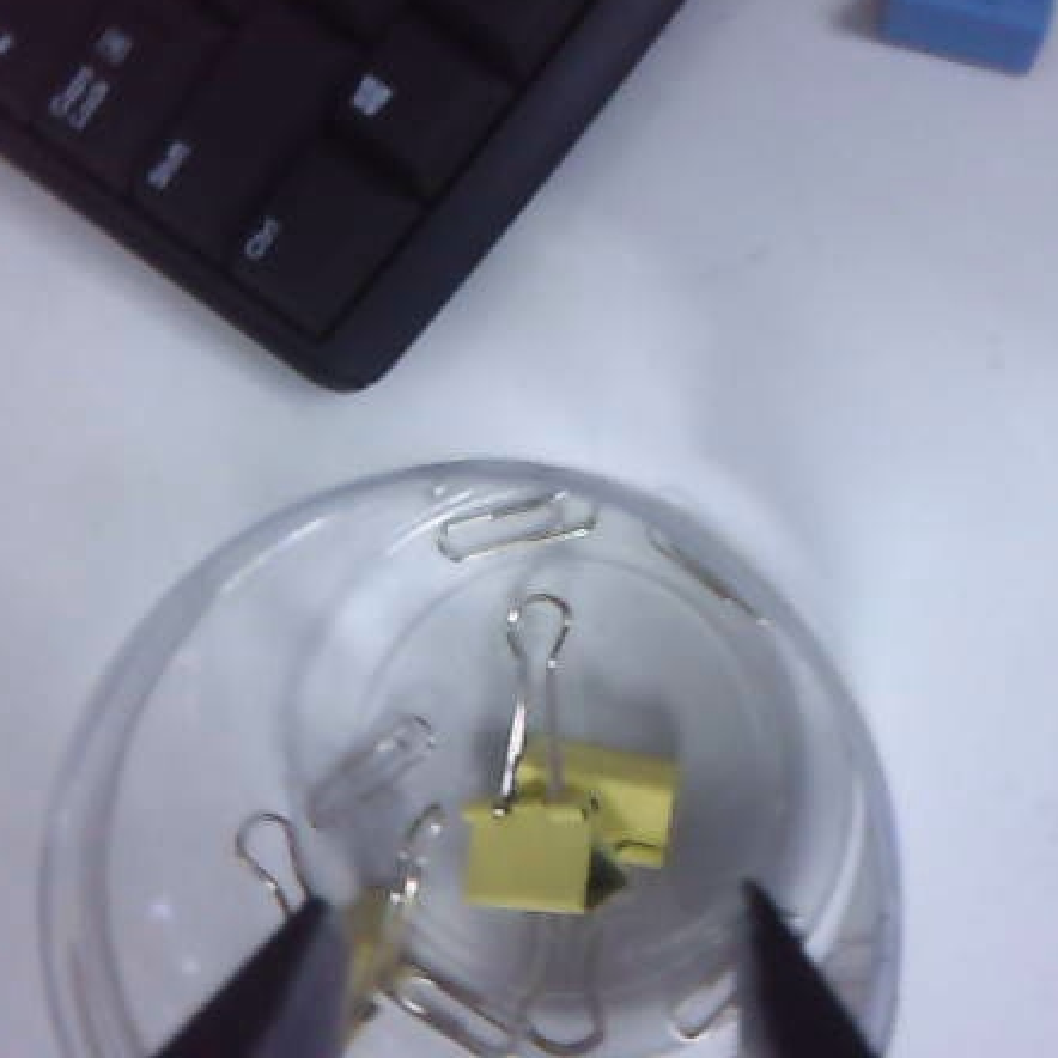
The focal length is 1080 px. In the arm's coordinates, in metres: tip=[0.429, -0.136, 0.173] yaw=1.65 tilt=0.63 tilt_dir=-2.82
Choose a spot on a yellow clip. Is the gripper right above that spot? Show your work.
Yellow clip: pixel (630, 783)
Where the gripper would land: (677, 769)
Gap right in the image ≈ -0.007 m
Gap up in the image ≈ -0.001 m
Image right, in the arm's axes = (cos(yaw), sin(yaw)) = (cos(1.65), sin(1.65)) = (-0.079, 0.997)
Image up, in the arm's axes = (-sin(yaw), cos(yaw)) = (-0.997, -0.079)
Move = gap right × image right + gap up × image up = -0.007 × (-0.079, 0.997) + (-0.001) × (-0.997, -0.079) = (0.002, -0.007) m
Goal = tip + move = (0.429, -0.136) + (0.002, -0.007) = (0.431, -0.143) m
Length of the move = √(0.002² + (-0.007)²) = 0.007 m
Lined up (within 0.02 m)? 0.007 < 0.02, so yes
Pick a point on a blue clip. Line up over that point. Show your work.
Blue clip: pixel (975, 5)
Where the gripper would land: (677, 769)
Gap right in the image ≈ 0.047 m
Gap up in the image ≈ 0.124 m
Image right, in the arm's axes = (cos(yaw), sin(yaw)) = (cos(1.65), sin(1.65)) = (-0.079, 0.997)
Image up, in the arm's axes = (-sin(yaw), cos(yaw)) = (-0.997, -0.079)
Move = gap right × image right + gap up × image up = 0.047 × (-0.079, 0.997) + 0.124 × (-0.997, -0.079) = (-0.127, 0.037) m
Goal = tip + move = (0.429, -0.136) + (-0.127, 0.037) = (0.302, -0.099) m
Length of the move = √((-0.127)² + 0.037²) = 0.132 m
Lined up to begin with (within 0.02 m)? 0.132 ≥ 0.02, so no
